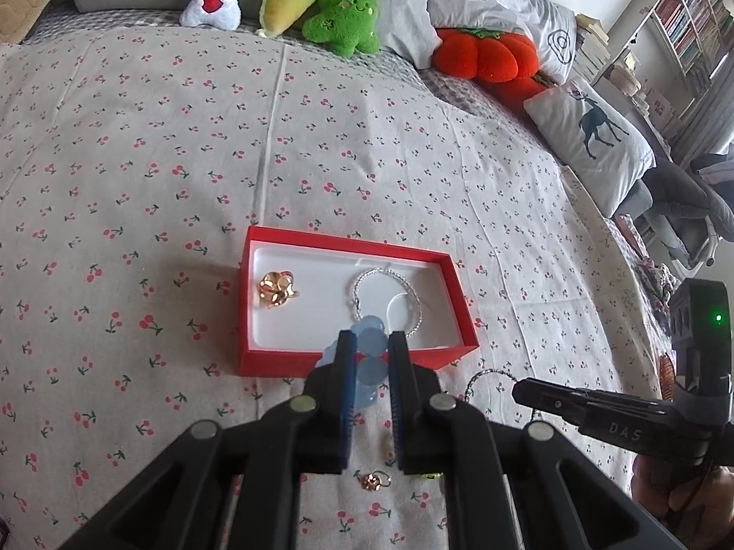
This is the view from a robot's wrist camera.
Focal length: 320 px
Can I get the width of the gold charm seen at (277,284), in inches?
About 1.0 inches across.

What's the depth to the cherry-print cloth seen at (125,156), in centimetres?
It's roughly 23.8 centimetres from the lens.

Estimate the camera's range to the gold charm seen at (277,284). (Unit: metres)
0.213 metres from the camera.

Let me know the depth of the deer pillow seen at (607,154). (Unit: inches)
It's 26.4 inches away.

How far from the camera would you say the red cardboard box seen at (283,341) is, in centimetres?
Looks like 19.9 centimetres.

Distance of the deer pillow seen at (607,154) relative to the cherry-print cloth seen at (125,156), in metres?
The distance is about 1.005 metres.

